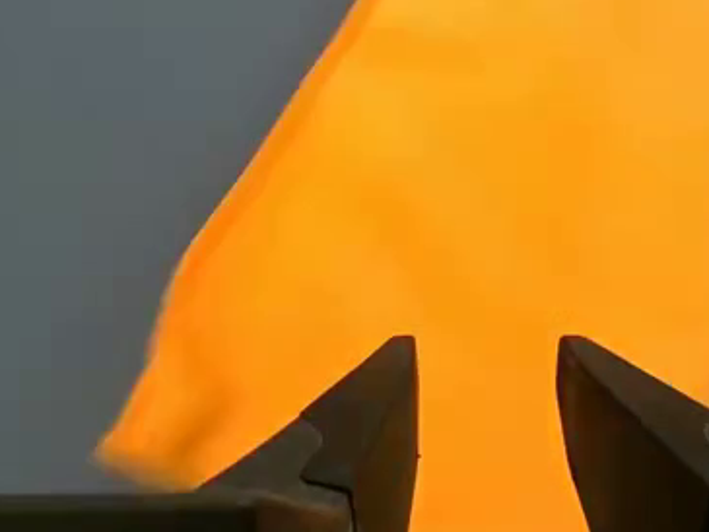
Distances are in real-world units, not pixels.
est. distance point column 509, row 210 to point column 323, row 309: 67 mm
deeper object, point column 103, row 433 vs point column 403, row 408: point column 103, row 433
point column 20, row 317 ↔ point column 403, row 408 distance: 134 mm
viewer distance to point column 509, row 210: 197 mm
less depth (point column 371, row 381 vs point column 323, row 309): point column 371, row 381
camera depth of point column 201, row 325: 179 mm
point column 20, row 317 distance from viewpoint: 179 mm
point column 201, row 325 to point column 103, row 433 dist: 36 mm
